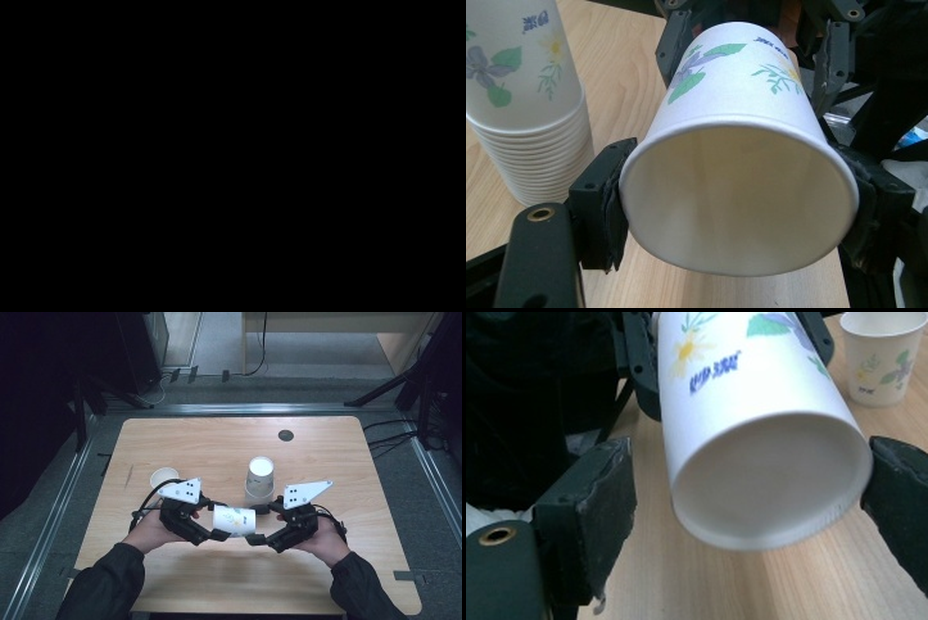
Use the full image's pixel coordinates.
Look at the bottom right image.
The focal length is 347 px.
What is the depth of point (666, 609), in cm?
23.2
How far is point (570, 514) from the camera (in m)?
0.064
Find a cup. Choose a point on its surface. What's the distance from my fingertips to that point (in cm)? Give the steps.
Where the fingertips would meet: pixel (748, 460), depth ≈ 11.2 cm
Cup: pixel (743, 385), depth ≈ 8.6 cm
Ahead = object depth − fingertip depth = 8.6 − 11.2 = -2.6 cm
Right of the fingertips ≈ -0.3 cm
Down from the fingertips ≈ -2.0 cm
Total distance = √(ahead² + right² + down²) = √((-2.6)² + (-0.3)² + (-2.0)²) = 3.3 cm
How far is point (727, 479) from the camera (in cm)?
9.2
